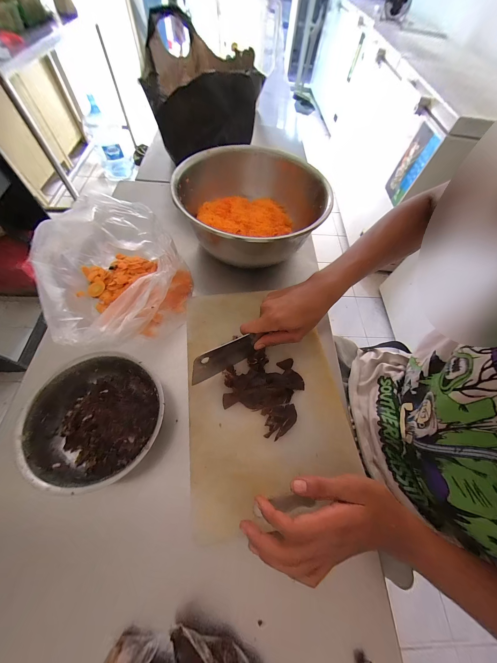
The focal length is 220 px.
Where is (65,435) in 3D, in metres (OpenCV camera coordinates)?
(-0.241, 0.136, 0.294)

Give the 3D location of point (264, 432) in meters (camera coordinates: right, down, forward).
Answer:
(0.023, 0.143, 0.316)

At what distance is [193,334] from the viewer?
15.10 inches

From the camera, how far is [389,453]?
1.227 feet

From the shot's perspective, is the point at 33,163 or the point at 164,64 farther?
the point at 33,163

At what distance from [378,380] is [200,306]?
378 mm

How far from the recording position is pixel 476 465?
248 millimetres

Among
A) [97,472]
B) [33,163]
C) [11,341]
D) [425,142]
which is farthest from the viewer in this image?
[33,163]

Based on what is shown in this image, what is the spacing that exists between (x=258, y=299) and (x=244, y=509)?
31.4 cm

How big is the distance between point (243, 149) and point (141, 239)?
284mm

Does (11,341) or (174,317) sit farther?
(11,341)

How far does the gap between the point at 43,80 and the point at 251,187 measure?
194.1cm

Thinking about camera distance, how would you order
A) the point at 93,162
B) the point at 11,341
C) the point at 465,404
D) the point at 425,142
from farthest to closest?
the point at 93,162, the point at 11,341, the point at 425,142, the point at 465,404

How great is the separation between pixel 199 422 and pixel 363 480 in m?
0.212

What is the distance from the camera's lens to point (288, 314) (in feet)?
1.011

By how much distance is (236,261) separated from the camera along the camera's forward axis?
0.440m

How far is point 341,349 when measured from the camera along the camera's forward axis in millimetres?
496

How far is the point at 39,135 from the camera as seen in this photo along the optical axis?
101.6 cm

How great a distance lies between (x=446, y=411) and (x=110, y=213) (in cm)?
56.9

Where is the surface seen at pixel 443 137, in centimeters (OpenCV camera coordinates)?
(77.5, -77.3, 89.1)

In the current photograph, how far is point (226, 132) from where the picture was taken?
1.742ft

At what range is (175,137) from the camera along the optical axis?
52.5 centimetres

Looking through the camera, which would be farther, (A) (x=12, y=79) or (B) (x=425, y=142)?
(A) (x=12, y=79)
